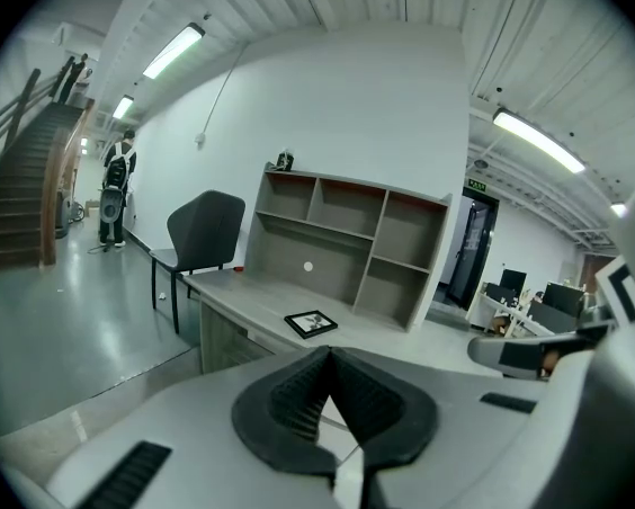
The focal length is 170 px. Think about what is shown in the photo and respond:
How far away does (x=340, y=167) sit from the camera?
82.1 cm

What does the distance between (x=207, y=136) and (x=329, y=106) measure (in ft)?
3.66

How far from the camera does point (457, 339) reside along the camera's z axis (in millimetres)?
2062

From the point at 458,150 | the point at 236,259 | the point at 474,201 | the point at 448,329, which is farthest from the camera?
the point at 474,201

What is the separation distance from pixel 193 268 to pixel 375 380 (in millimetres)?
973

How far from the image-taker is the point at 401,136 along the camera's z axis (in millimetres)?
705

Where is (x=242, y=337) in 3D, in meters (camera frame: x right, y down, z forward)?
(-0.450, 0.487, 0.904)

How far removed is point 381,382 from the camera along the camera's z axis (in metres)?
0.06

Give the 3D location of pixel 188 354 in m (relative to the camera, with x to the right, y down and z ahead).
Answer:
(-0.694, 0.519, 0.701)

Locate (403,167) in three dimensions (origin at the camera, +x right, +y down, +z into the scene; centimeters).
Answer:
(40.8, -42.6, 71.5)

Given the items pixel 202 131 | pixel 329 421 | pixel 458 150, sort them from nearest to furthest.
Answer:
1. pixel 329 421
2. pixel 458 150
3. pixel 202 131

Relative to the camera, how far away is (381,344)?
512mm

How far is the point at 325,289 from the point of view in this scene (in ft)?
2.89

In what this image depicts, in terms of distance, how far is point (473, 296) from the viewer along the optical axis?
2529mm

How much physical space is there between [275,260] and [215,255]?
339mm

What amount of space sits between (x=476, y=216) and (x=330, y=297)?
4.08 m

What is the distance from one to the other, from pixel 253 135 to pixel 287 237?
2.553ft

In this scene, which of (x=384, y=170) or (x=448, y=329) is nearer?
(x=384, y=170)

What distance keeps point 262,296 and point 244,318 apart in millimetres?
167

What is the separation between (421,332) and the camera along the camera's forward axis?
2.103 ft

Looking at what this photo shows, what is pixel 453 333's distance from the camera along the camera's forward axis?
88.22 inches

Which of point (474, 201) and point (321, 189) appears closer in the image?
point (321, 189)
